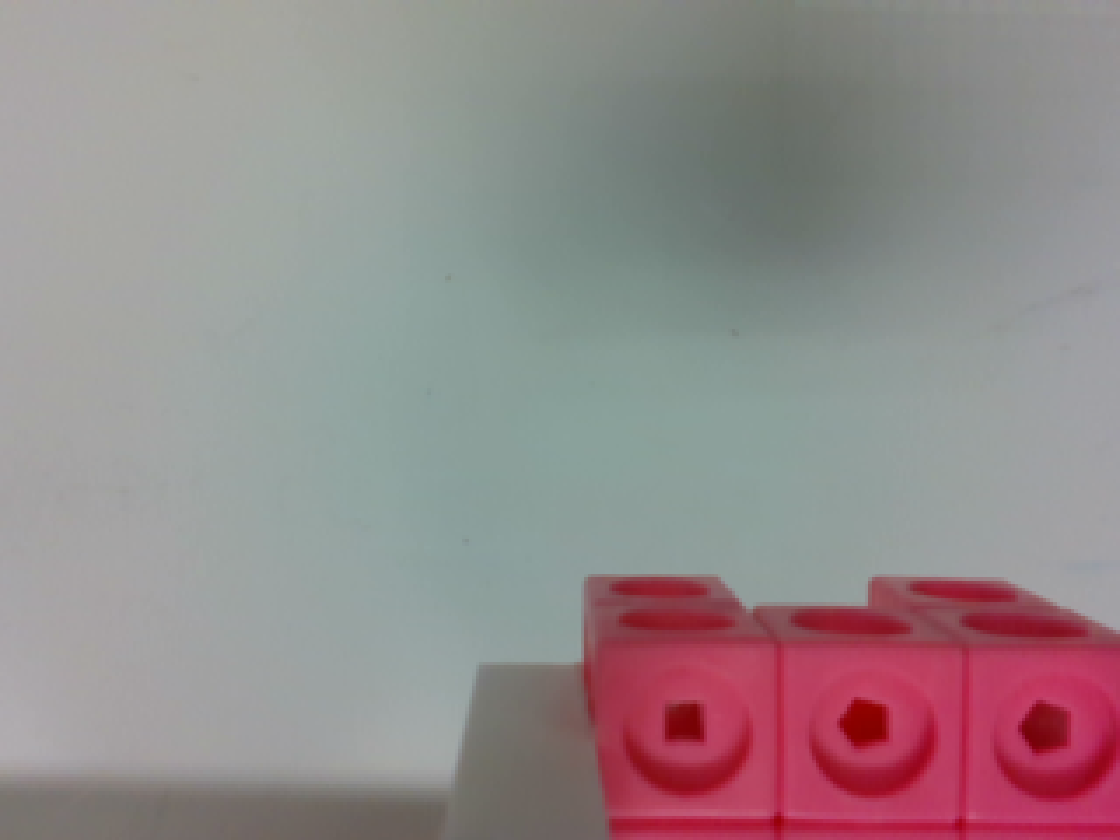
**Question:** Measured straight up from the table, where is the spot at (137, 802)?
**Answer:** 0 mm.

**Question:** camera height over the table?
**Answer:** 239 mm.

